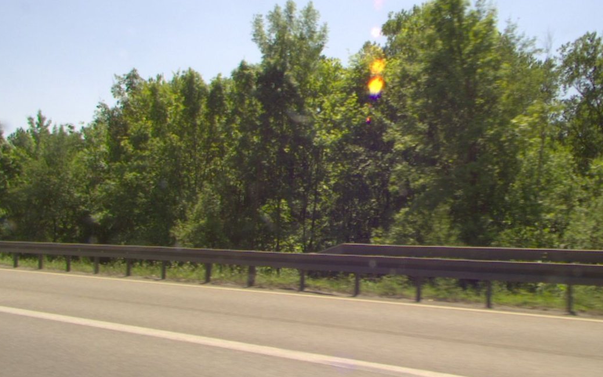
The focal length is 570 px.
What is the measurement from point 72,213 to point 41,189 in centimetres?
409

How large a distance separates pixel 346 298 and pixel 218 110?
16616mm

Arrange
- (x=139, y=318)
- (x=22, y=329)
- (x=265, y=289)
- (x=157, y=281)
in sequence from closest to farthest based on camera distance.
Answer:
1. (x=22, y=329)
2. (x=139, y=318)
3. (x=265, y=289)
4. (x=157, y=281)

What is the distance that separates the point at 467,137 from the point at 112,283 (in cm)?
890

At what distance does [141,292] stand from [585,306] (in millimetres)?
8183

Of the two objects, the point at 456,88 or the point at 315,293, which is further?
the point at 456,88

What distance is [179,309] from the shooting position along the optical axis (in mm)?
9201

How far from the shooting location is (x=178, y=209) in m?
26.3

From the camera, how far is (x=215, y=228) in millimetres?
20975

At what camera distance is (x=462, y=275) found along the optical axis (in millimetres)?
9379

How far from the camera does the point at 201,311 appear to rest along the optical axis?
891 cm

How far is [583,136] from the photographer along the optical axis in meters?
41.7

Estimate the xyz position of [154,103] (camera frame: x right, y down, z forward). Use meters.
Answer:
(-6.26, -3.50, 25.44)

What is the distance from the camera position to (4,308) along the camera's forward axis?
9467mm

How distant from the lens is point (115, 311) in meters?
9.04

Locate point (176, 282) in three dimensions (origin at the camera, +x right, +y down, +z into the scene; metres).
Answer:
(-2.70, 1.99, 12.74)

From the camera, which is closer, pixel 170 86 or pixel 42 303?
pixel 42 303

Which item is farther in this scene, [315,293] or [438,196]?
[438,196]

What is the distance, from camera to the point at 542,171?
20186 millimetres

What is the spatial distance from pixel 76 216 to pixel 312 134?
12.9m

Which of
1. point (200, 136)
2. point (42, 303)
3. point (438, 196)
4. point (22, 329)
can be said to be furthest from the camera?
point (200, 136)

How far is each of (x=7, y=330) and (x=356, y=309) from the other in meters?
4.80

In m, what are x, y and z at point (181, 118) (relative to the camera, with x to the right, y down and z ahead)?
(-5.22, -2.96, 25.91)
